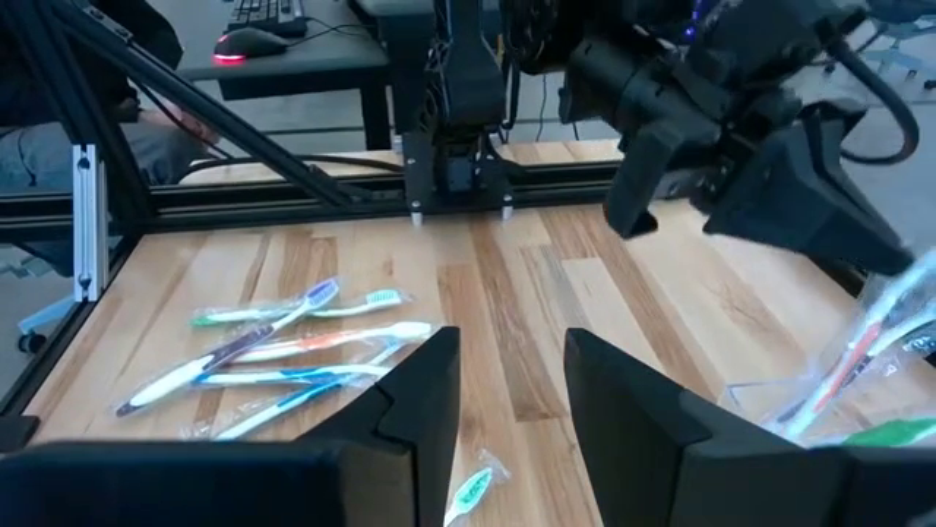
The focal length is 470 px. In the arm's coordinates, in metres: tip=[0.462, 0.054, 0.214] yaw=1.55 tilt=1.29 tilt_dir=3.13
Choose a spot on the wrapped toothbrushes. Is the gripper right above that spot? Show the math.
Wrapped toothbrushes: at (277, 352)
Spot straight below the gripper: below the image
Offset right in the image ≈ -0.169 m
Offset up in the image ≈ 0.189 m
Image right, in the arm's axes = (cos(yaw), sin(yaw)) = (cos(1.55), sin(1.55)) = (0.021, 1.000)
Image up, in the arm's axes = (-sin(yaw), cos(yaw)) = (-1.000, 0.021)
Move = offset right * image right + offset up * image up = -0.169 * (0.021, 1.000) + 0.189 * (-1.000, 0.021) = (-0.193, -0.165) m
Goal = tip + move = (0.462, 0.054) + (-0.193, -0.165) = (0.269, -0.111) m
Distance to move = sqrt((-0.193)^2 + (-0.165)^2) = 0.254 m
Lined up (within 0.02 m)? 0.254 >= 0.02, so no
